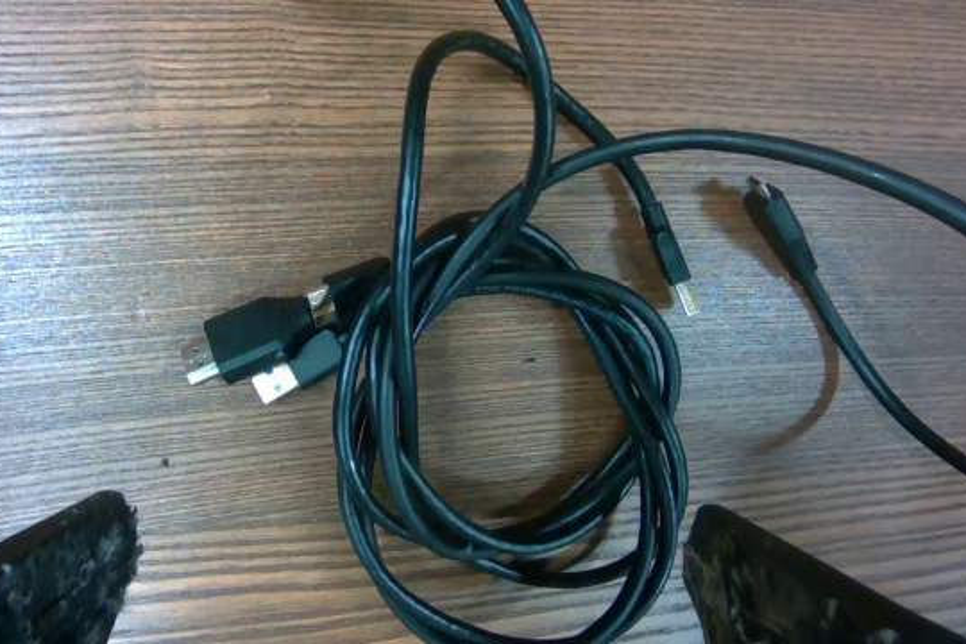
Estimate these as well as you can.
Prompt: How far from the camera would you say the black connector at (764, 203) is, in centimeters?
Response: 21.0 cm

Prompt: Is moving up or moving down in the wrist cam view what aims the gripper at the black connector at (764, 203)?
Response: up

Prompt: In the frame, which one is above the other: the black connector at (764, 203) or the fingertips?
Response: the black connector at (764, 203)

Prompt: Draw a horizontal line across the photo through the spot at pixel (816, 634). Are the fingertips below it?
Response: no

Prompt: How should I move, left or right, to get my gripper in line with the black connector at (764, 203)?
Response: right

